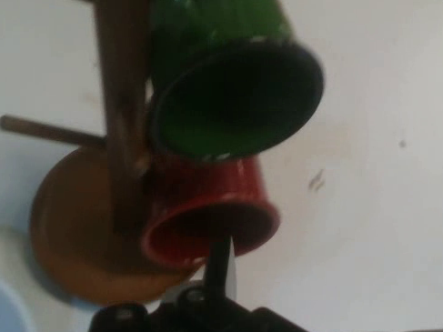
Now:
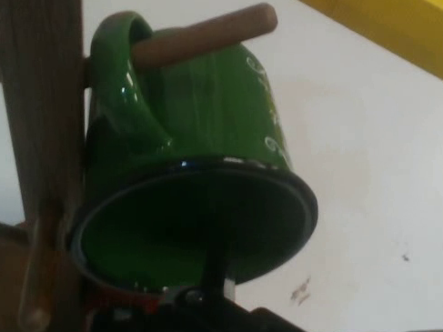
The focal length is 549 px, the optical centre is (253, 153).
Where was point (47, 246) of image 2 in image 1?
[132, 127]
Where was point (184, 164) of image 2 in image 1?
[224, 46]
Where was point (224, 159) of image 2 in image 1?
[252, 40]
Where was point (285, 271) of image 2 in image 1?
[301, 166]
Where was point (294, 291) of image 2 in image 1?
[311, 180]
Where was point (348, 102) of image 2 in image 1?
[338, 17]
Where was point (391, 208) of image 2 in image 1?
[386, 105]
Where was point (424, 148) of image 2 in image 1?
[410, 50]
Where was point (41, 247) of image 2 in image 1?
[128, 128]
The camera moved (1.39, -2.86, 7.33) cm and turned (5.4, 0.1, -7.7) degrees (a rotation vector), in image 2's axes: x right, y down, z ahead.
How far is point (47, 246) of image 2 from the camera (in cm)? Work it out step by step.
Same point in image 1: (132, 127)
Lens distortion: small
Without the rotation = (132, 127) rotated by (-5.4, -0.1, 7.7) degrees = (132, 163)
Parallax in x = 132 - 47 = 85 px
Pixels from centre = 132 - 253 = -121 px
Depth = (focal length * move right - pixels from centre * move ahead) / parallax = (549 * 1.39 - (-121) * 7.33) / 85 = (763.11 - (-886.93)) / 85 = 1650.04 / 85 = 19.4 cm
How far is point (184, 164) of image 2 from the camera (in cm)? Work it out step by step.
Same point in image 1: (224, 46)
Lens distortion: small
Without the rotation = (224, 46) rotated by (-5.4, -0.1, 7.7) degrees = (234, 96)
Parallax in y = 96 - 164 = -68 px
Pixels from centre = 96 - 153 = -57 px
Depth = (focal length * move down - pixels from centre * move ahead) / parallax = (549 * (-2.86) - (-57) * 7.33) / (-68) = (-1570.14 - (-417.81)) / (-68) = -1152.33 / (-68) = 16.9 cm
